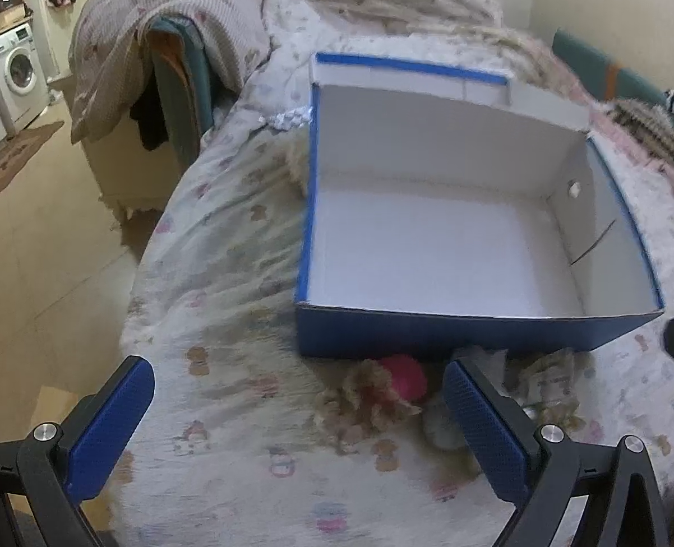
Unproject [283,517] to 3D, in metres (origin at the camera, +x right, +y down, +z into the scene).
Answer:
(-0.033, 0.178, 0.204)

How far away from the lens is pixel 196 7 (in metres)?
0.411

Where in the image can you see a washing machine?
(19, 75)

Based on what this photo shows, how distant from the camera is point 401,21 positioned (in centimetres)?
109.8

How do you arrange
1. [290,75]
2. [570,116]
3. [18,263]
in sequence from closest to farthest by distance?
[570,116], [290,75], [18,263]

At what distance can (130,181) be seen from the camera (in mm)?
874

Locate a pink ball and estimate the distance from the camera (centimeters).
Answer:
(406, 378), 25.6 centimeters

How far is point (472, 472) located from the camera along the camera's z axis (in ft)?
0.773

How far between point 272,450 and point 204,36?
23.39 inches

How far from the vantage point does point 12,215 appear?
1.060 metres

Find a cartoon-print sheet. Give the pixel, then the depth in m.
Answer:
(218, 279), 0.340 m

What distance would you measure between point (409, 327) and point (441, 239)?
0.183 meters

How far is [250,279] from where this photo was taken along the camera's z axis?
342mm

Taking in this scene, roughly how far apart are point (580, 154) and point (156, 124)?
85.3 centimetres

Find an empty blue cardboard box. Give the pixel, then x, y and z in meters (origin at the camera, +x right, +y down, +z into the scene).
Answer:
(471,330), at (0.094, 0.040, 0.225)

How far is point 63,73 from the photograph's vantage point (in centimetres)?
58.7

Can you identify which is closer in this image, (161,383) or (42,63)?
(161,383)

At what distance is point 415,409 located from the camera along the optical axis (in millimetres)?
257

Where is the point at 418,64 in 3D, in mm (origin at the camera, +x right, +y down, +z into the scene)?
(147, -346, 493)

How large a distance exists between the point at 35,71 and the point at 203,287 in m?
3.064

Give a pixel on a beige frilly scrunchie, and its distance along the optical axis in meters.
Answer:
(359,406), 0.271 meters

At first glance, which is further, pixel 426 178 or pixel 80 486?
pixel 426 178
